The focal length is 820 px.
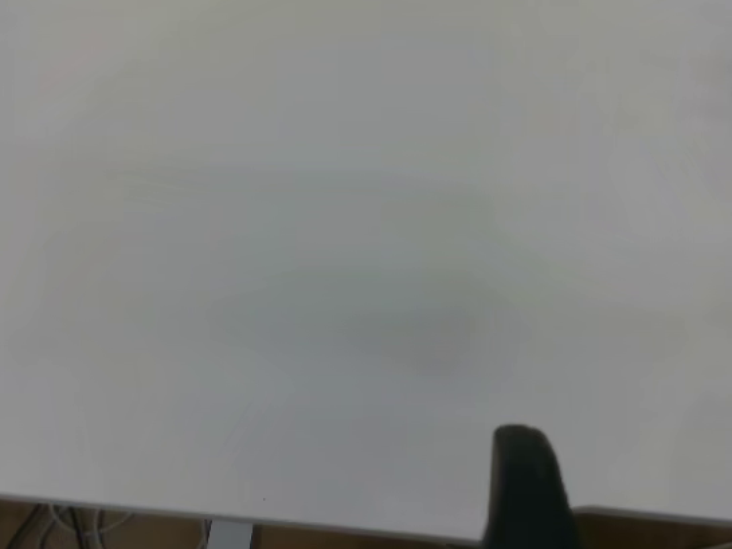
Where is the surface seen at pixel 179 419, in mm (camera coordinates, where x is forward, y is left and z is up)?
(477, 107, -84)

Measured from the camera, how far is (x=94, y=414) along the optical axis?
1.574ft

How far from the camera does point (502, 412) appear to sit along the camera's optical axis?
18.74 inches

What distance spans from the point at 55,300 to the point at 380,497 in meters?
0.233

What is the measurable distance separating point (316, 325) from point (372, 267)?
5.3cm

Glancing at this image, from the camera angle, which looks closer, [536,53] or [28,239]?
[28,239]

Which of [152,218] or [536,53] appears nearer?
[152,218]

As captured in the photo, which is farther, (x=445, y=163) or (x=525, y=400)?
(x=445, y=163)

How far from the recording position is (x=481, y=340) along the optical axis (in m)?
0.497

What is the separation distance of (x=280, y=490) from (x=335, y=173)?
212 millimetres

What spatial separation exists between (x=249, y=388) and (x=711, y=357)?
0.276 m

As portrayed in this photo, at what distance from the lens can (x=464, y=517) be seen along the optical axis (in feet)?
0.321

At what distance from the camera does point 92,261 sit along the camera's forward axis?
524mm

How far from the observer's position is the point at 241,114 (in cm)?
57.4

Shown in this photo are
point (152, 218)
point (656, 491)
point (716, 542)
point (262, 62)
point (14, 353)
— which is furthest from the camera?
point (716, 542)

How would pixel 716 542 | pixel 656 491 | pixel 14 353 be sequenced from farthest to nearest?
pixel 716 542 > pixel 14 353 > pixel 656 491

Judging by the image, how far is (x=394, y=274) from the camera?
517 mm

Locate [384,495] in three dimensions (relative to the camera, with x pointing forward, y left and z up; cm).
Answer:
(45.6, -1.0, -12.4)

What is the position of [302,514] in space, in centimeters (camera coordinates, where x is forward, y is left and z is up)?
(45.2, 3.5, -13.3)

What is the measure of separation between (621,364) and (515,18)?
275mm

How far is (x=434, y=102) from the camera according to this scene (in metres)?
0.577

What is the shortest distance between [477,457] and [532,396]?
380 mm

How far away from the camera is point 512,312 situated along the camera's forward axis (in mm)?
505
